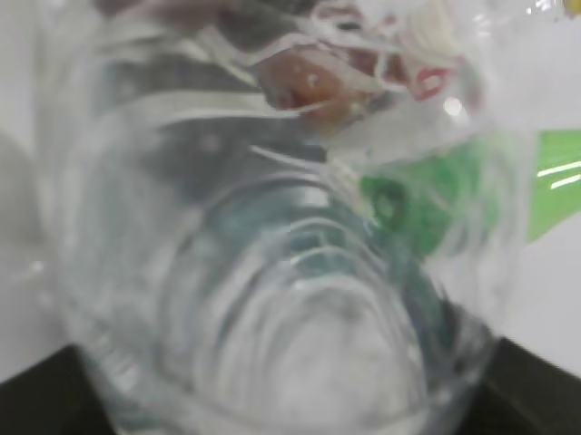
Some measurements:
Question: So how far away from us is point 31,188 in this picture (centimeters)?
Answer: 17.0

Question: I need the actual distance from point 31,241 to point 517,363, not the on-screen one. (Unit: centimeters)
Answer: 16.1

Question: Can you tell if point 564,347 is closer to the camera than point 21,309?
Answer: no

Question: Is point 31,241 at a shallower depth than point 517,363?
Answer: no

